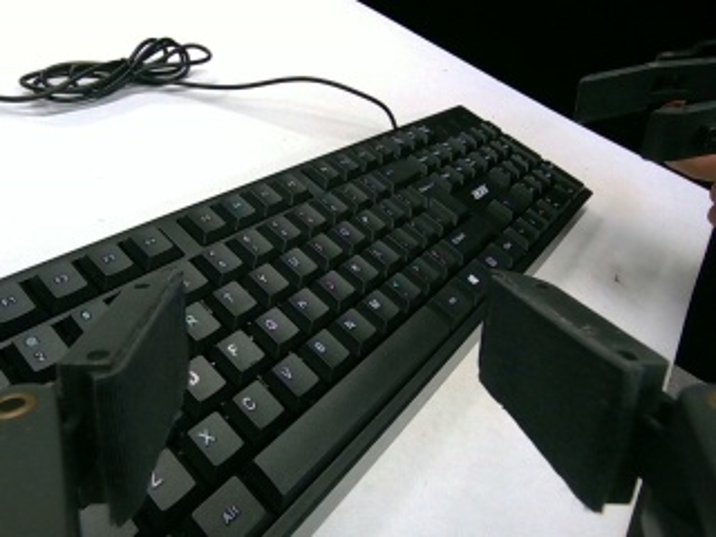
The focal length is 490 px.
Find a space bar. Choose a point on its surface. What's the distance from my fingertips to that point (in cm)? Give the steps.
Where the fingertips would meet: pixel (336, 300), depth ≈ 11.4 cm
Space bar: pixel (307, 446), depth ≈ 15.8 cm
Ahead = object depth − fingertip depth = 15.8 − 11.4 = 4.4 cm
Right of the fingertips ≈ -0.6 cm
Down from the fingertips ≈ 5.0 cm
Straight-line distance = √(ahead² + right² + down²) = √(4.4² + (-0.6)² + 5.0²) = 6.7 cm
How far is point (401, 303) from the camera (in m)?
0.217
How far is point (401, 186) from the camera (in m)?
0.290
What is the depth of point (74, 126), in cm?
27.4
